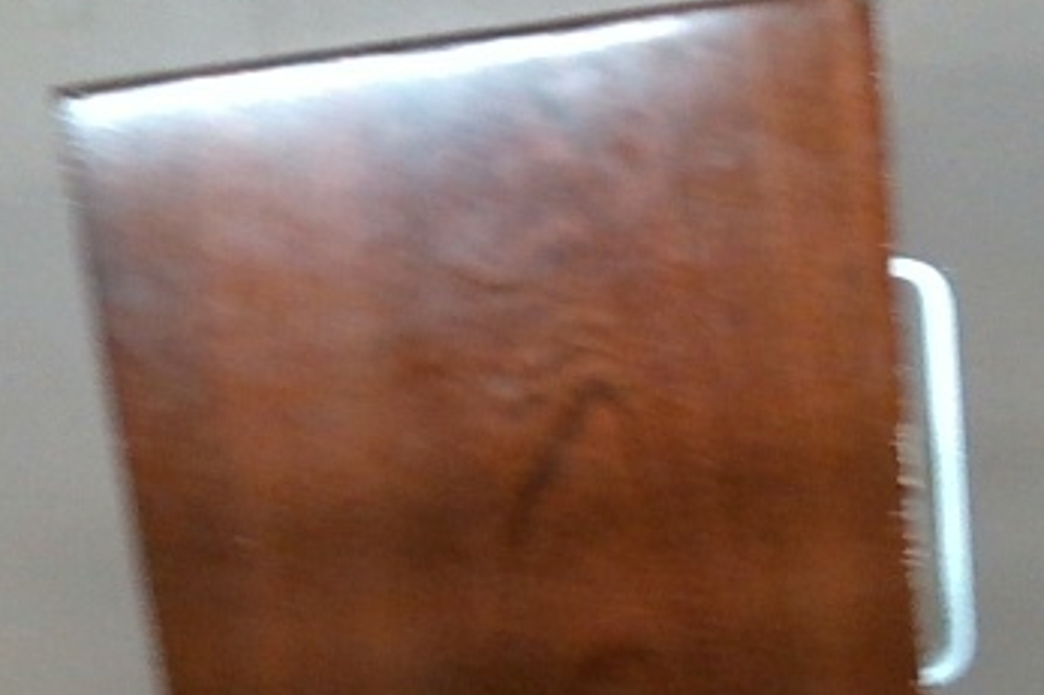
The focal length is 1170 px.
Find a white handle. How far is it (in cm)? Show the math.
Pixel: (937, 311)
Edges: (921, 264), (951, 681)
Size in pixels = √((951 - 921)² + (681 - 264)²) = 418 px
Actual size ≈ 21.8 cm
Distance from the camera = focal length × actual size / size in pixels = 1170 × 21.8 / 418 = 61.0 cm
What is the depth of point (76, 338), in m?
0.585
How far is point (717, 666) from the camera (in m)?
0.389
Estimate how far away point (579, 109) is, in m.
0.362
